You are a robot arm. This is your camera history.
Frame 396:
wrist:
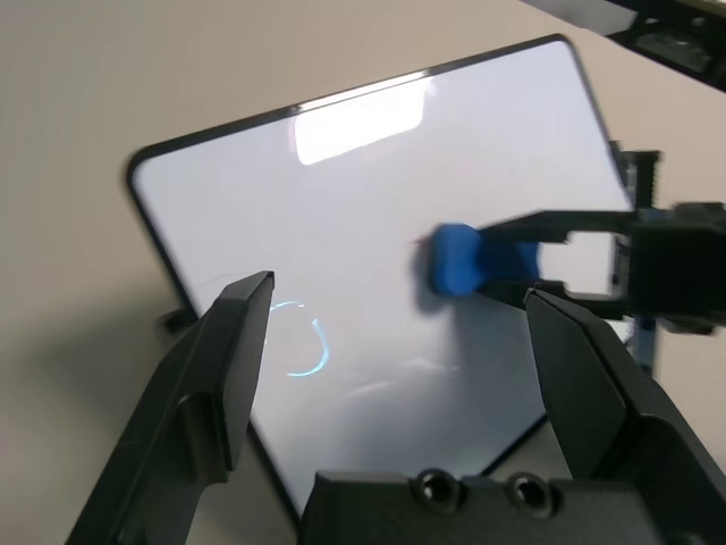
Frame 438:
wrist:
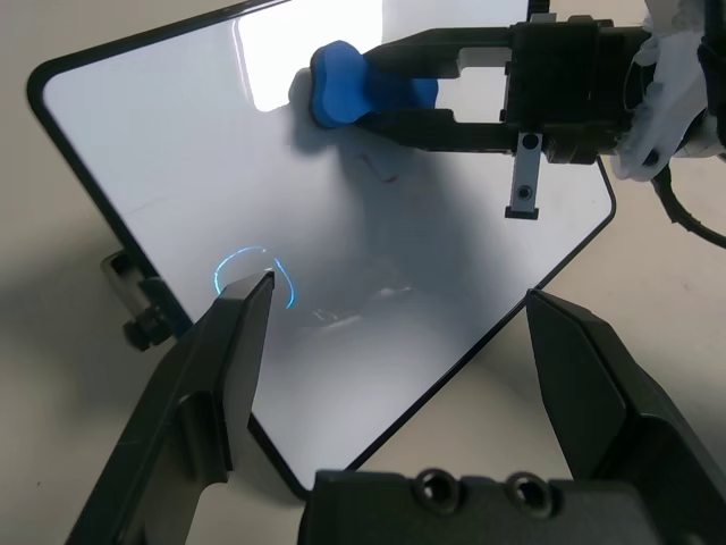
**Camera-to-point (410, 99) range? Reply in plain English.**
That's 23.8cm.

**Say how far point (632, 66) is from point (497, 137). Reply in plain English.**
They're about 5.8cm apart.

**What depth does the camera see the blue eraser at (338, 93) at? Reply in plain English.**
Roughly 21.3cm.

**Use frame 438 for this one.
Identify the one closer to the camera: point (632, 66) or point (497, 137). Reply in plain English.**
point (632, 66)

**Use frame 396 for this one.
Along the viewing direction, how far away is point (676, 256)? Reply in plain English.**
Its depth is about 18.8cm.

